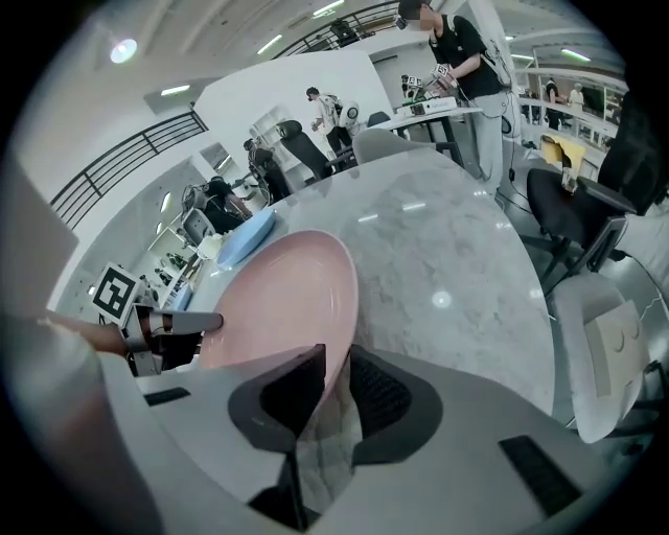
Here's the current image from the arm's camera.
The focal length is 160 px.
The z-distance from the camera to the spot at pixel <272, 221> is 411 millimetres.
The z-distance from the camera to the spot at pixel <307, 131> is 2641 millimetres.
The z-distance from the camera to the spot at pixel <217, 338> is 178 millimetres.
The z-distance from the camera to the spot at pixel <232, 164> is 3371 millimetres.
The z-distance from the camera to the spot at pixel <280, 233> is 373 millimetres.
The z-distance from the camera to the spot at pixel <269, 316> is 180 millimetres.
